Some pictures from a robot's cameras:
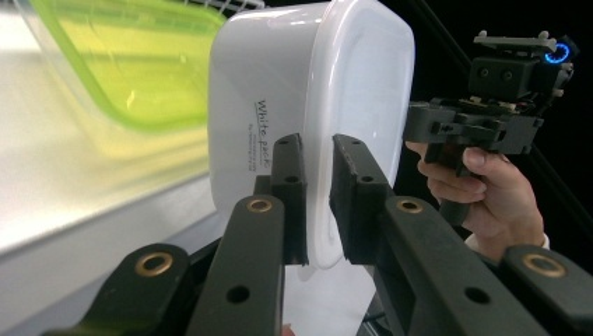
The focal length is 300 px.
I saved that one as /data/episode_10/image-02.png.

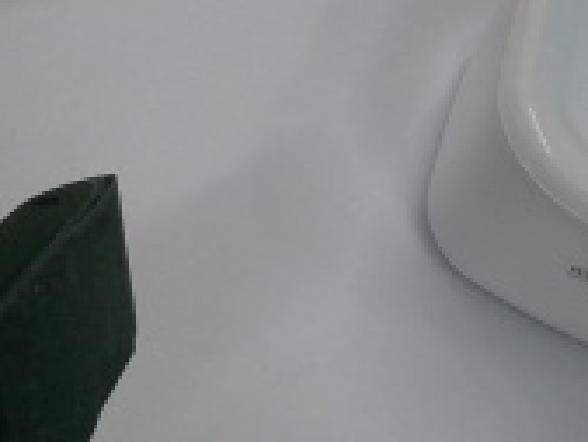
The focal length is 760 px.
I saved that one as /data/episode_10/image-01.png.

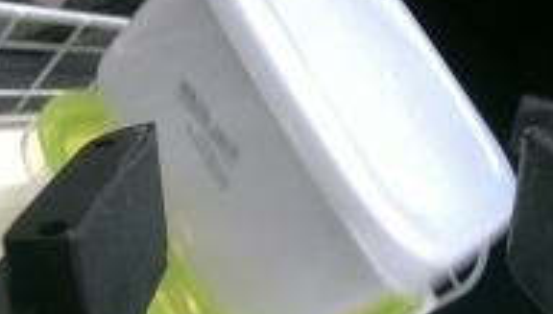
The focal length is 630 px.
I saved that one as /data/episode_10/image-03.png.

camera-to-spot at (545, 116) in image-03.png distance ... 10.6 in.
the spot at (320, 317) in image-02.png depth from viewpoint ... 19.3 in.
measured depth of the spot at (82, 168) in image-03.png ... 3.8 in.
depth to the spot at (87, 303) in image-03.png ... 3.1 in.
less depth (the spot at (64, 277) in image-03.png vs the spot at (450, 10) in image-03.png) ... The spot at (64, 277) in image-03.png.
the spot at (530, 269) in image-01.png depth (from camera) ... 7.9 in.
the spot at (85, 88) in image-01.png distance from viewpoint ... 8.7 in.
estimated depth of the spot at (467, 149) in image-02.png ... 9.3 in.
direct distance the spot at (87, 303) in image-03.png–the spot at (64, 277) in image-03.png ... 0.2 in.
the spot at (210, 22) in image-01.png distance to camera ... 9.7 in.
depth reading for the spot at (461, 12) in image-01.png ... 11.3 in.
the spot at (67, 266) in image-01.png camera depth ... 3.5 in.
